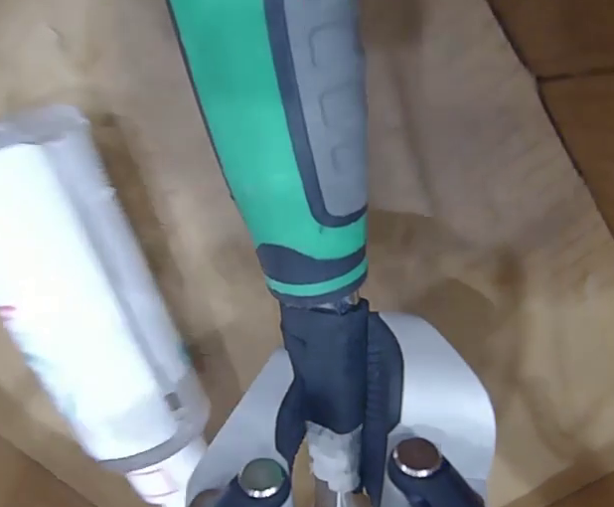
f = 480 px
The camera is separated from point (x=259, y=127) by 74 millimetres.
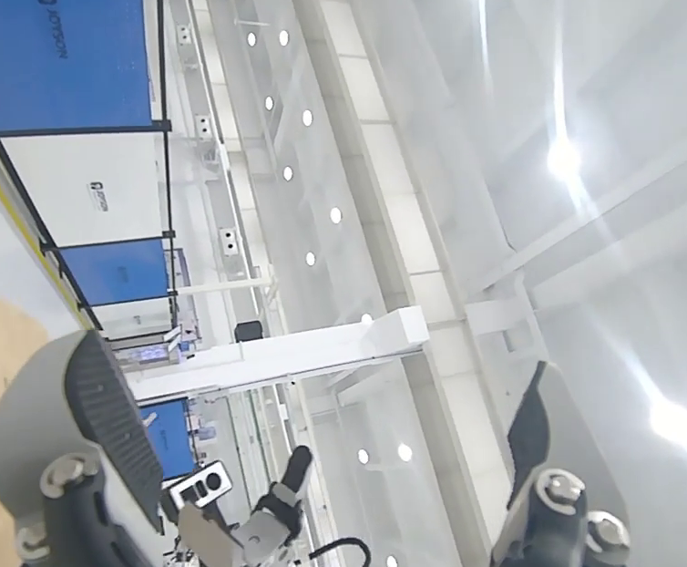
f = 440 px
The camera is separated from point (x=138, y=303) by 5271 millimetres.
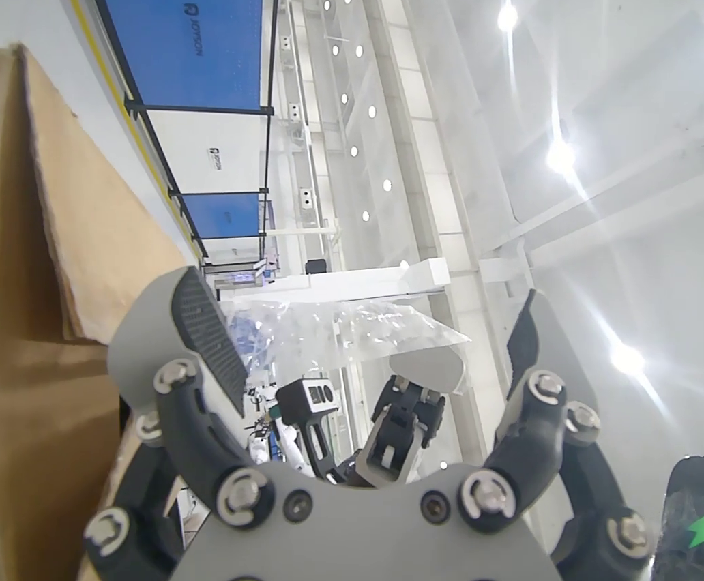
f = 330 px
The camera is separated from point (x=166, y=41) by 2078 millimetres.
